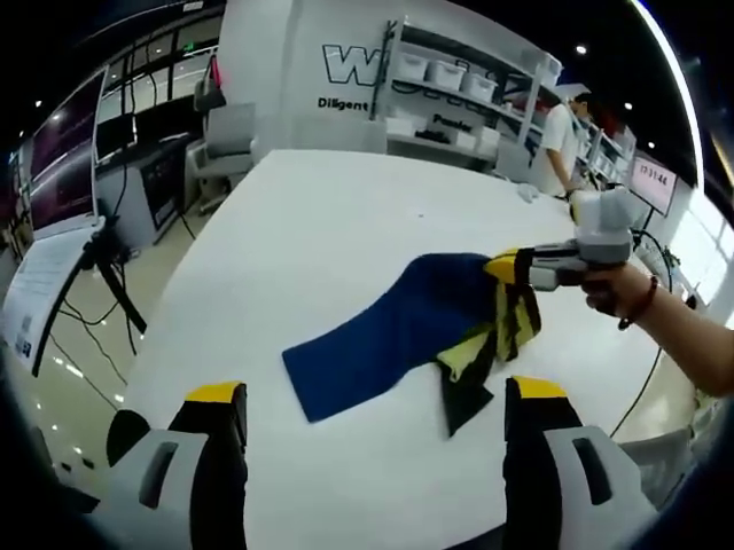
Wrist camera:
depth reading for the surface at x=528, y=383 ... 8.6 cm
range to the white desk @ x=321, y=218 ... 48.5 cm
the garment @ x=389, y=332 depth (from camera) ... 28.9 cm
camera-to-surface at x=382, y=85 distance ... 190.0 cm
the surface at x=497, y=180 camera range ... 107.7 cm
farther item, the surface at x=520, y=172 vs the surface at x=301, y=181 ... The surface at x=520, y=172
